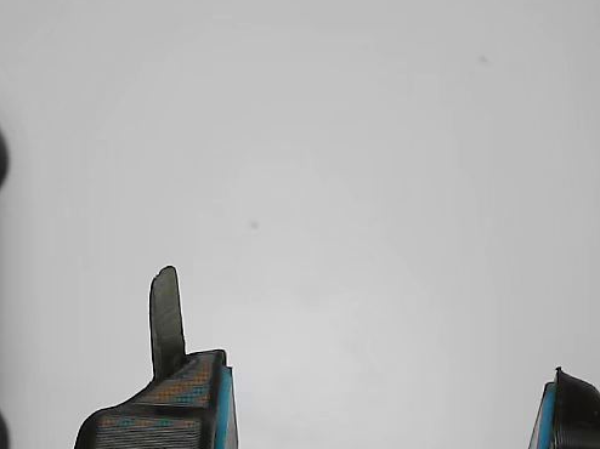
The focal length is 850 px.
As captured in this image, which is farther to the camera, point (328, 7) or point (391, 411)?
point (328, 7)

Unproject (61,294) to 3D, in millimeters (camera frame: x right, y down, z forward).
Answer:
(-90, 26, 304)

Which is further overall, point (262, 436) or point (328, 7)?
point (328, 7)

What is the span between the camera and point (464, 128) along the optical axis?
0.331 meters

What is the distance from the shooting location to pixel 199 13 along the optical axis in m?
0.358

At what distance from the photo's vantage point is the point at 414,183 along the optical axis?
1.052 feet

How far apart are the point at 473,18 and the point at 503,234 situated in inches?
4.13

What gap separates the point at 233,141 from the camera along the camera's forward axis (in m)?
0.330

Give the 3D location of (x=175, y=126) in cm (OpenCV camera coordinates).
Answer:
(-5.0, -3.9, 33.3)

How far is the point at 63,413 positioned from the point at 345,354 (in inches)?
4.09

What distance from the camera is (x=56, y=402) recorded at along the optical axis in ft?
0.938

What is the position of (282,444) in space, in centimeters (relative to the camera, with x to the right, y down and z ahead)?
(-0.6, 7.6, 27.9)

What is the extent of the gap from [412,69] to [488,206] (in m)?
0.069

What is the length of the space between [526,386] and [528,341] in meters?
0.017

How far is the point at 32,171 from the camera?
326 millimetres

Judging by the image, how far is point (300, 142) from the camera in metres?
0.329

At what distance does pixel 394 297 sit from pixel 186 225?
82 mm

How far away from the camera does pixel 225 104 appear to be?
33.7 cm

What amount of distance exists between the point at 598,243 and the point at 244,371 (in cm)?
14.4

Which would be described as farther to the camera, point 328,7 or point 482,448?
point 328,7

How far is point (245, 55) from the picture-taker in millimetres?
347
